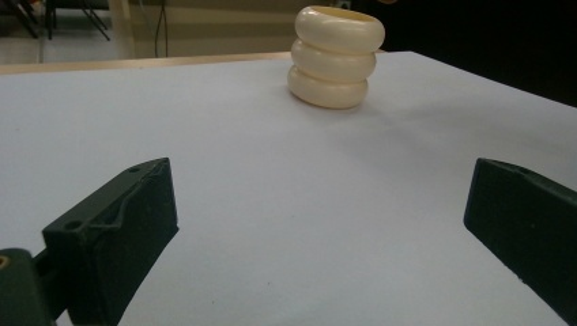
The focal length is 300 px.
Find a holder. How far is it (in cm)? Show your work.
Pixel: (335, 57)
Edge pixels: (292, 51), (374, 65)
Size in pixels = √((374 − 292)² + (65 − 51)²) = 83 px
Actual size ≈ 9.5 cm
Depth = focal length × actual size / size in pixels = 300 × 9.5 / 83 = 34.3 cm
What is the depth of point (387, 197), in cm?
23.2
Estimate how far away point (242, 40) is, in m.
1.59
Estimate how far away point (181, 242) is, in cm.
17.1
